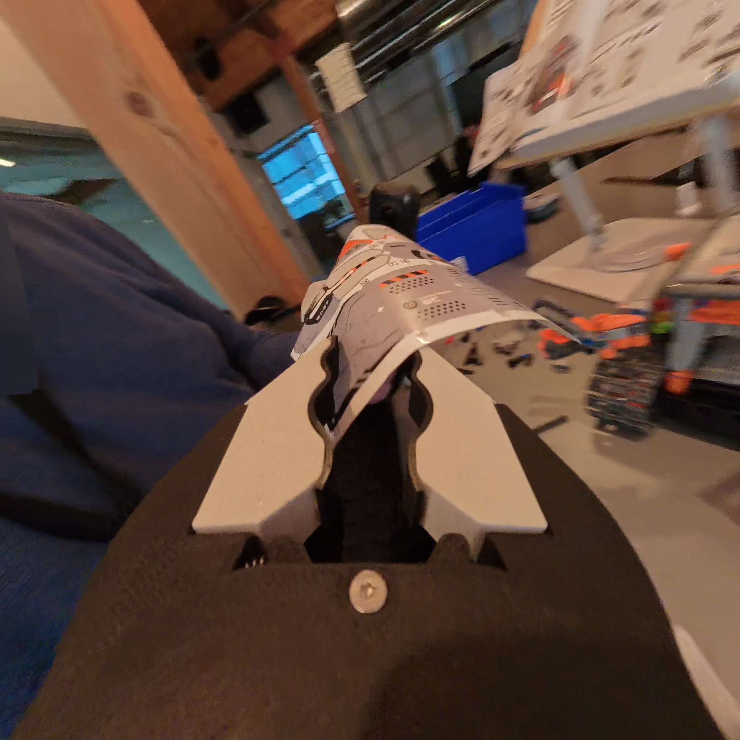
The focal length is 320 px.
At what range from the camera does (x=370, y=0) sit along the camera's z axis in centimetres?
346.3

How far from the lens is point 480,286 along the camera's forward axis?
0.471ft

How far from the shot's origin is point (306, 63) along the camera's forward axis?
15.143 feet

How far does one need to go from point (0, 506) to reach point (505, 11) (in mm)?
7460

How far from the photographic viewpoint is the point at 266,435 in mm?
82

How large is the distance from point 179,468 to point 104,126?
2.985 feet

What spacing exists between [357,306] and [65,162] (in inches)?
150.09

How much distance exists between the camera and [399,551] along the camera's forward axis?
0.24 m

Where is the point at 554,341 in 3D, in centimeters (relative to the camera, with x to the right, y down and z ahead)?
(14.5, -2.2, 25.0)

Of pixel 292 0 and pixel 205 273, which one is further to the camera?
pixel 292 0

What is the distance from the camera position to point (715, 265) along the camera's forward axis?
17.2 centimetres

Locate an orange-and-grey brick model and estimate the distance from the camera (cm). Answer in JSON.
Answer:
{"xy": [669, 352], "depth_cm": 20.1}

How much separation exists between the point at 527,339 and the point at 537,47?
36.6 centimetres

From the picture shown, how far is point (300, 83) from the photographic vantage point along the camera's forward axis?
4.21 m

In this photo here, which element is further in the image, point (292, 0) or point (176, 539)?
point (292, 0)

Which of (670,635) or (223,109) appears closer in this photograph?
(670,635)

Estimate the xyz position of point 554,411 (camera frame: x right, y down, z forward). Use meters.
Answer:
(0.166, 0.038, 0.287)

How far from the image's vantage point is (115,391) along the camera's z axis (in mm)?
239
